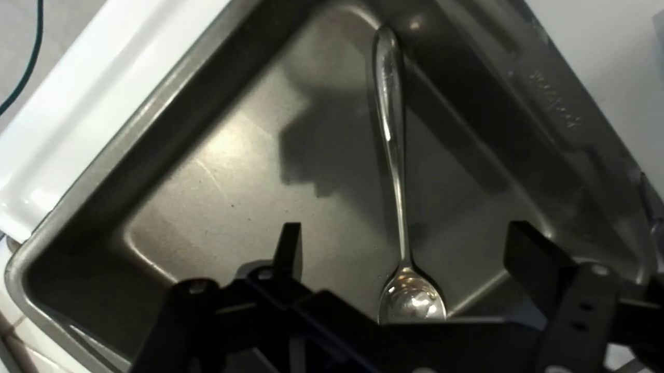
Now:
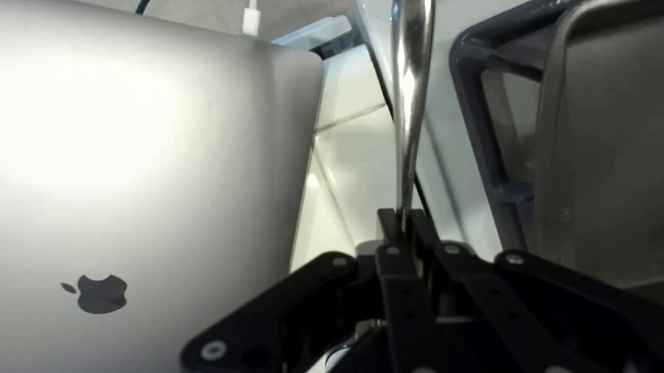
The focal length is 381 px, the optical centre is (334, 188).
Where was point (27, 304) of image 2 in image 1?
out of view
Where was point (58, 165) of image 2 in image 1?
out of view
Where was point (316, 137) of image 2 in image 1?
[16, 332]
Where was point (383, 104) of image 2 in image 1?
hidden
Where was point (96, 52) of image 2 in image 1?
out of view
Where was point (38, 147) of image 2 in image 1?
out of view
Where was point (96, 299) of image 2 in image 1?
out of view
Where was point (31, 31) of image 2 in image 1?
out of view
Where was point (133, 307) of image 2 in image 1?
out of view
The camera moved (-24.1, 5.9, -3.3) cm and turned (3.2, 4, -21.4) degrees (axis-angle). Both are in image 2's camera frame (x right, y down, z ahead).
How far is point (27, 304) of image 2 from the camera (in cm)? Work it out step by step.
Match in image 1: out of view, so can't triangulate
Estimated depth ~ 25.2 cm
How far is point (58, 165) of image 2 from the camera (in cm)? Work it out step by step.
Match in image 1: out of view, so can't triangulate
Estimated depth ~ 22.9 cm
